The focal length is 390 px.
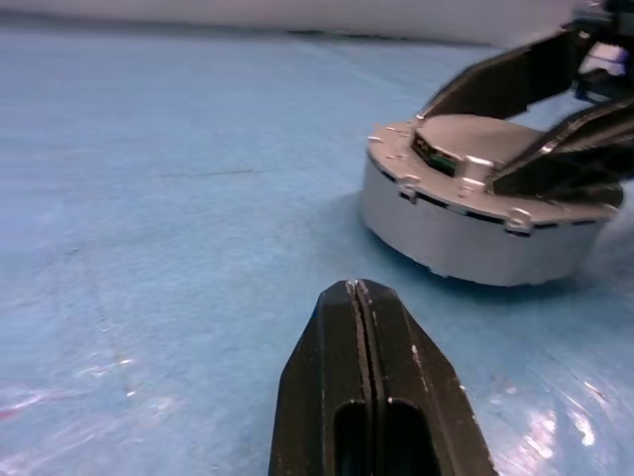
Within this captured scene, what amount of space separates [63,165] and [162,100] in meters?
0.115

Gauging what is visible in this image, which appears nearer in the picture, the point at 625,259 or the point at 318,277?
the point at 318,277

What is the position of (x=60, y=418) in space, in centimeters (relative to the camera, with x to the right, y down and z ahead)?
(-6.0, 4.1, 9.1)

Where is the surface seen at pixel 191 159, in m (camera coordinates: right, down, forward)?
(-0.066, -0.045, 0.207)

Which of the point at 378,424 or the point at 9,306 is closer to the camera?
the point at 378,424

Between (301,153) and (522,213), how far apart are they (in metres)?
0.142

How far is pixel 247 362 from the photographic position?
11.0 centimetres

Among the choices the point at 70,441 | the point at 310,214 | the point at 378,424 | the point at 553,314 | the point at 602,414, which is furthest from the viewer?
the point at 310,214

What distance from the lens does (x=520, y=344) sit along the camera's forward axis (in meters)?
0.131

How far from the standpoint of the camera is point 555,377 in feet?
0.404

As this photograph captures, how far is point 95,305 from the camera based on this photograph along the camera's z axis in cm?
11.9

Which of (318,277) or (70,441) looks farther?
(318,277)

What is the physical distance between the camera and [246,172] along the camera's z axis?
0.668 ft

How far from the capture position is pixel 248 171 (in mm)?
205

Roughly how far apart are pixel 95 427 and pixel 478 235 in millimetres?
118

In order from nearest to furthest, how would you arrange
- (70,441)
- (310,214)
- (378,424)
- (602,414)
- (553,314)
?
(378,424) < (70,441) < (602,414) < (553,314) < (310,214)

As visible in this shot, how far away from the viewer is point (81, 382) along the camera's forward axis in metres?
0.098

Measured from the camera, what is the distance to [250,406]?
0.099 metres

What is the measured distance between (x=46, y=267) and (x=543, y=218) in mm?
161

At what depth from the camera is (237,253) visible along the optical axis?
14.8cm

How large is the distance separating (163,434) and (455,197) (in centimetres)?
10.4

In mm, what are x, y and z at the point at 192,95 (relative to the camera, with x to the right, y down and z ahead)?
(-95, -113, 296)
